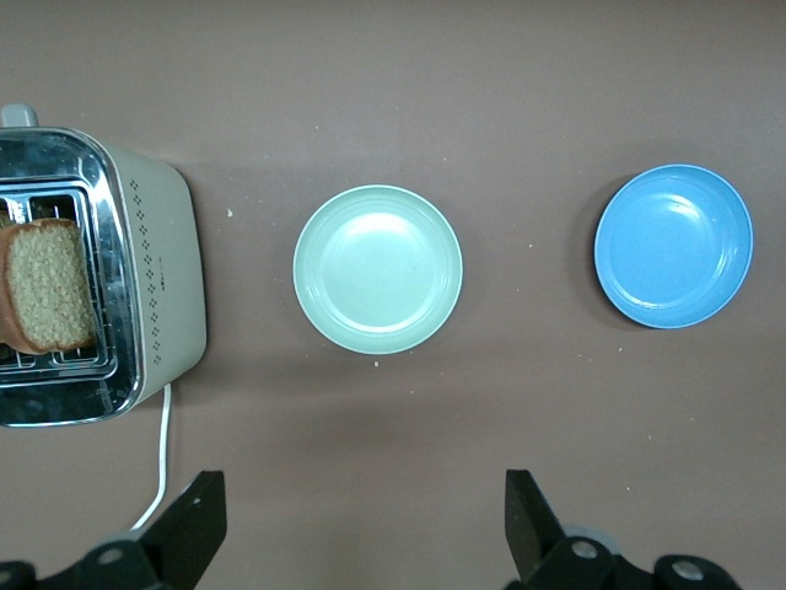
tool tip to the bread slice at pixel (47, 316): 0.339 metres
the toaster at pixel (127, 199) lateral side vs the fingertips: Left
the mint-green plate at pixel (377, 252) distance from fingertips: 0.427 metres
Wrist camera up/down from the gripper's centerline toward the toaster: Up
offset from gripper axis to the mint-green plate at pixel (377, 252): 0.014 metres to the left, 0.083 metres up
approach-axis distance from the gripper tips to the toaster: 0.249 metres
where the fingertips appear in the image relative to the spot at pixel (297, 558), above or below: Above
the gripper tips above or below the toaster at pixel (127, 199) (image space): Below
